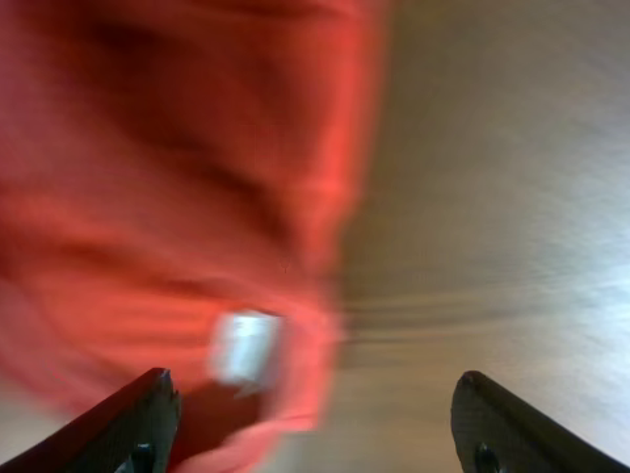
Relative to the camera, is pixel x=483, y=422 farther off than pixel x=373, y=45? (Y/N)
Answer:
N
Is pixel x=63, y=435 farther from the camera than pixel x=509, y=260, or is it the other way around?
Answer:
I'd go with pixel x=509, y=260.
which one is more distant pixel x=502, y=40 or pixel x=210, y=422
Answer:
Looks like pixel x=210, y=422.
